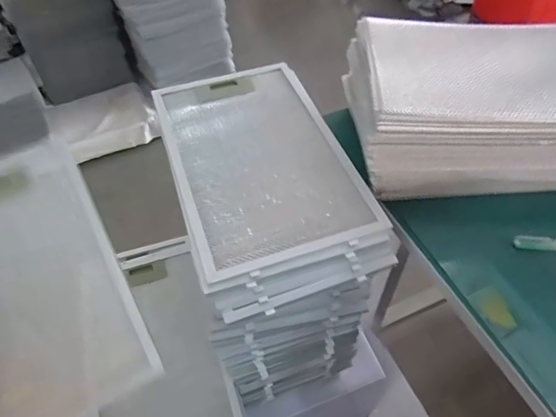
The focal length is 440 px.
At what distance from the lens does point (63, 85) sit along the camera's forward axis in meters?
1.803

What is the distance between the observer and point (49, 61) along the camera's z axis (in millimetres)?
1739

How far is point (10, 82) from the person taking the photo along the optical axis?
165.4 cm

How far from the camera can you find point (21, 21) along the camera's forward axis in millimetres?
1606

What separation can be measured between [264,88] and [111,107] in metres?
1.445

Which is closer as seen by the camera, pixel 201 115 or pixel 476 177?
pixel 476 177

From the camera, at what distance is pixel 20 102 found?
157.8 cm

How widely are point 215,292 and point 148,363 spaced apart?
360 millimetres

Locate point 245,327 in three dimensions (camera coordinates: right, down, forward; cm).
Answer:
(-3.9, 14.6, 54.0)

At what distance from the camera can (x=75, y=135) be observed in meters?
1.720

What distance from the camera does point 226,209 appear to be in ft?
1.628

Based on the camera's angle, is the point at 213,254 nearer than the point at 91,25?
Yes

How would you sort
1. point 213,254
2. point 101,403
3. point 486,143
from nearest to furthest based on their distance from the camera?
point 213,254 < point 486,143 < point 101,403

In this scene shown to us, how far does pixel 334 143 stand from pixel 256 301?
230mm

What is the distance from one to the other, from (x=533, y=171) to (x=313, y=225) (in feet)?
0.898

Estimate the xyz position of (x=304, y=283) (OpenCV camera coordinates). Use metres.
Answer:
(0.029, 0.082, 0.482)

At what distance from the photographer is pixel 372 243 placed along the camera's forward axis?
0.476m

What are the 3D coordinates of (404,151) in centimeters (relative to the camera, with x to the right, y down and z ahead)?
(14.3, -6.4, 49.7)

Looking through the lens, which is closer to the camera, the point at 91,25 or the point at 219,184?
the point at 219,184

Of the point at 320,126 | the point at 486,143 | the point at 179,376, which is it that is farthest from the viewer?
the point at 179,376

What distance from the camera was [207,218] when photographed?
48.6 cm

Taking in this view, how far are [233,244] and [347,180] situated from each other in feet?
0.522

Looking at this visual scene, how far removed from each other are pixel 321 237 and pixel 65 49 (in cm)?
171.4
